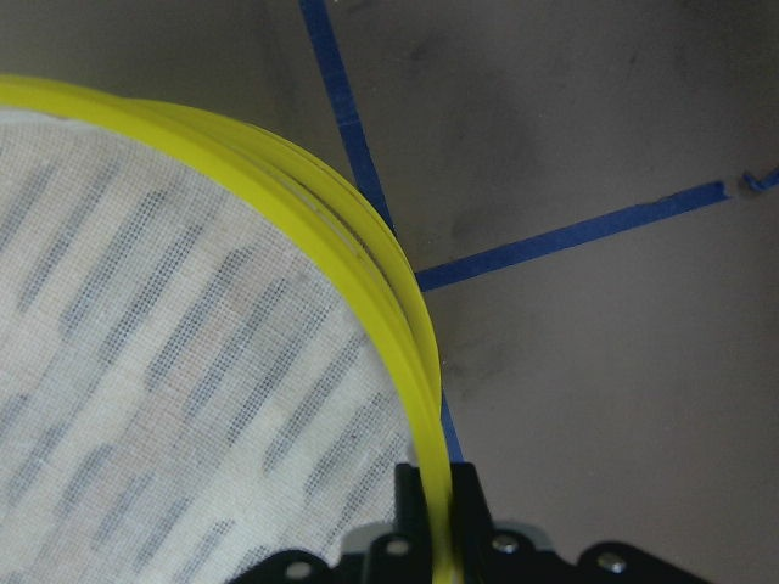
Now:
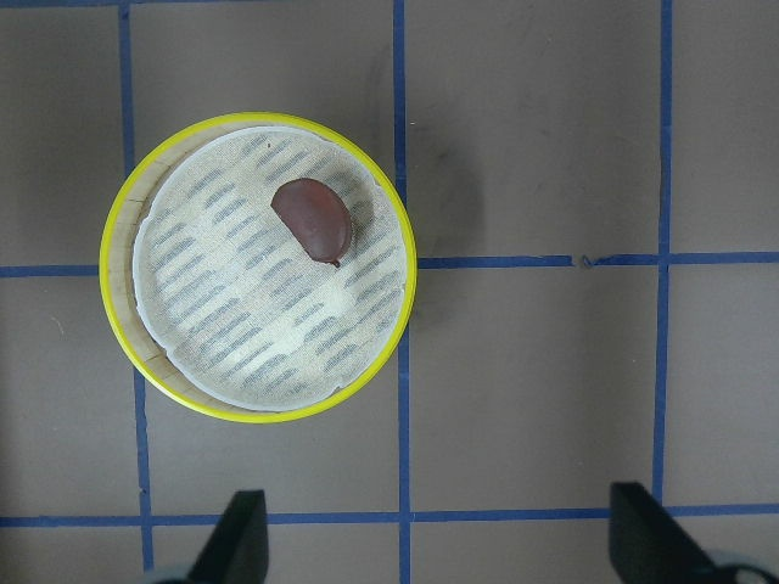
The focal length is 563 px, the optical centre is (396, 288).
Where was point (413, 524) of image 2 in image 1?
out of view
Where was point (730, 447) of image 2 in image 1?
out of view
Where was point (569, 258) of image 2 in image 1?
[718, 187]
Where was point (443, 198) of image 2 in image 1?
[446, 140]
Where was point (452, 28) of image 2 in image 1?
out of view
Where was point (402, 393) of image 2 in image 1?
hidden
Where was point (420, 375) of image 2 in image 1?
[488, 469]
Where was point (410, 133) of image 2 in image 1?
[341, 21]
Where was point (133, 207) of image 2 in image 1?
out of view
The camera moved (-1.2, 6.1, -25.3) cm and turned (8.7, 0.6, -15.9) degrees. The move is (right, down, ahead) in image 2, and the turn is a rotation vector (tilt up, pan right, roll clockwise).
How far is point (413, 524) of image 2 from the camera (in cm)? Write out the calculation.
Match in image 1: out of view, so can't triangulate
Estimated depth ≈ 53.2 cm
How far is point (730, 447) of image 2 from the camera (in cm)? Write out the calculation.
Match in image 1: out of view, so can't triangulate
Estimated depth ≈ 52.6 cm
